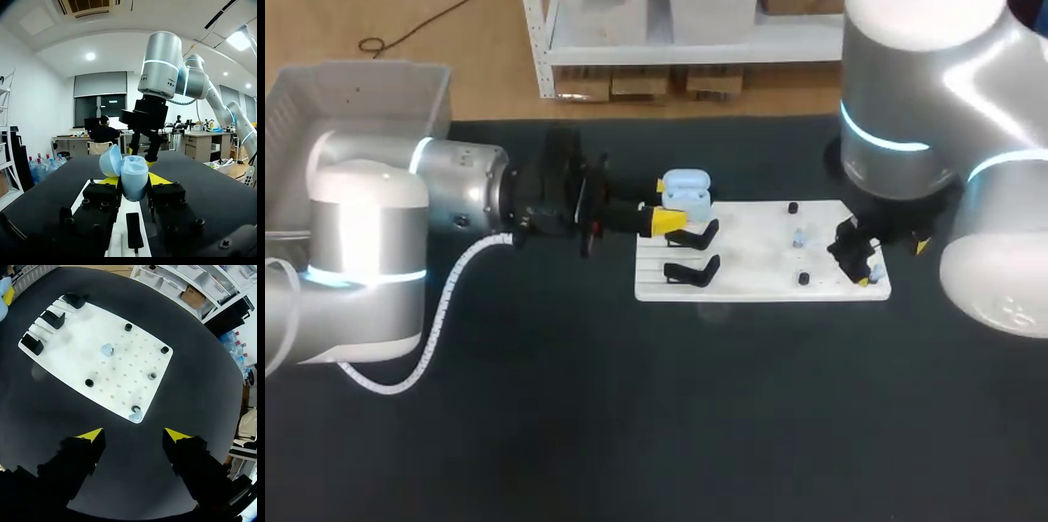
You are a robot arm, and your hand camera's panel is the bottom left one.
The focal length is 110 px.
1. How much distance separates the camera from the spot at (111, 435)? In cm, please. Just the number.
17.3
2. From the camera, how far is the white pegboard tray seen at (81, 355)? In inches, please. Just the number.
6.5
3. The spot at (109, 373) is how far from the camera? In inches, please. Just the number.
6.8
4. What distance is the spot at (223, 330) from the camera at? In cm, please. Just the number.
96.7
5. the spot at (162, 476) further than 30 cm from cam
no
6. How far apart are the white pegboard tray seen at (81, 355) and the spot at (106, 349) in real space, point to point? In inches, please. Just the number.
2.1
